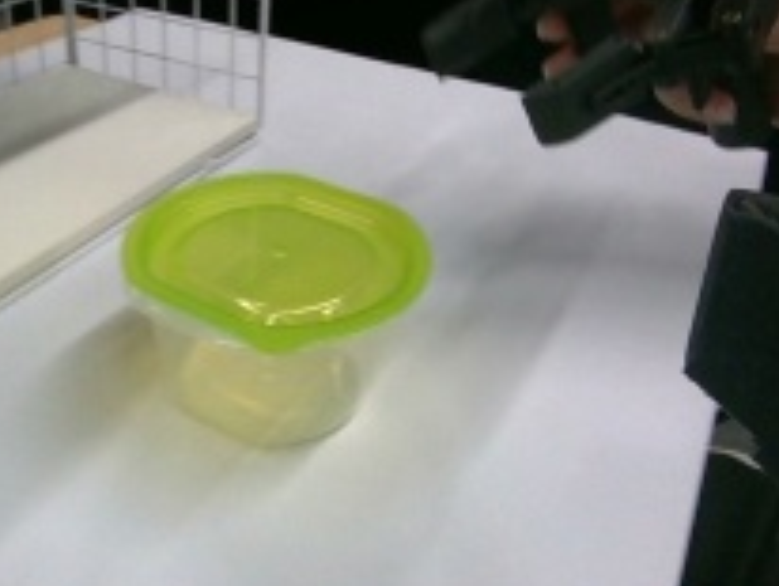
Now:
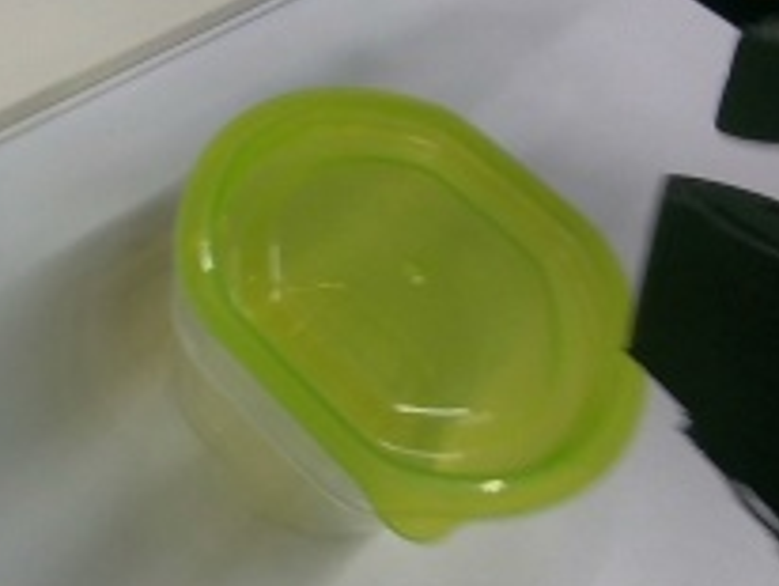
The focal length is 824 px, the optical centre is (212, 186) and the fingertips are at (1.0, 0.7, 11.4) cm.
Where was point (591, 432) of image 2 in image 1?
[398, 283]
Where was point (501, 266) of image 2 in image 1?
[334, 237]
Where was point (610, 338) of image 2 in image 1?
[407, 245]
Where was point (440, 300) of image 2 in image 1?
[297, 261]
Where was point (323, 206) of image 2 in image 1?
[217, 239]
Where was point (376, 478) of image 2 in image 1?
[256, 333]
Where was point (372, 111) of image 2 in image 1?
[236, 185]
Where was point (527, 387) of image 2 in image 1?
[360, 282]
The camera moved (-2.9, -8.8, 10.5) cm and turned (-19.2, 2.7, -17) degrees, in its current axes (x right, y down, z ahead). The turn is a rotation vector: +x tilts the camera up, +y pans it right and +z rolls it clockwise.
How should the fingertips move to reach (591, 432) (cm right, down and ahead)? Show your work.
In image 1: (398, 283)
Lens distortion: small
Corrected for the turn = (398, 283) rotated by (19.2, -2.7, 17) degrees = (364, 53)
Parallax in y = 53 - 432 = -379 px
Pixels from centre = 53 - 186 = -133 px
Depth = (focal length * move down - pixels from centre * move ahead) / parallax = (824 * (-8.8) - (-133) * 10.5) / (-379) = (-7251.2 - (-1396.5)) / (-379) = -5854.7 / (-379) = 15.4 cm
Right of the camera ~ 7.2 cm
Down from the camera ~ 4.7 cm
From the fingertips = (right, down, depth) - fingertips = (7.2, 4.7, 15.4) - (1.0, 0.7, 11.4) = (6.2, 4.0, 4.0) cm
If I closed now, would that point be between the fingertips? no
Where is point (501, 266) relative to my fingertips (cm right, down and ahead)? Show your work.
In image 1: (334, 237)
Lens distortion: small
Corrected for the turn = (334, 237) rotated by (19.2, -2.7, 17) degrees = (319, -11)
Parallax in y = -11 - 266 = -277 px
Pixels from centre = -11 - 186 = -197 px
Depth = (focal length * move down - pixels from centre * move ahead) / parallax = (824 * (-8.8) - (-197) * 10.5) / (-277) = (-7251.2 - (-2068.5)) / (-277) = -5182.7 / (-277) = 18.7 cm
Right of the camera = (x - centre x) * depth / focal length = (501 - 212) * 18.7 / 824 = 6.6 cm
Down from the camera = (y - centre y) * depth / focal length = (266 - 186) * 18.7 / 824 = 1.8 cm
From the fingertips = (right, down, depth) - fingertips = (6.6, 1.8, 18.7) - (1.0, 0.7, 11.4) = (5.6, 1.1, 7.3) cm
If I closed now, would that point be between the fingertips? no
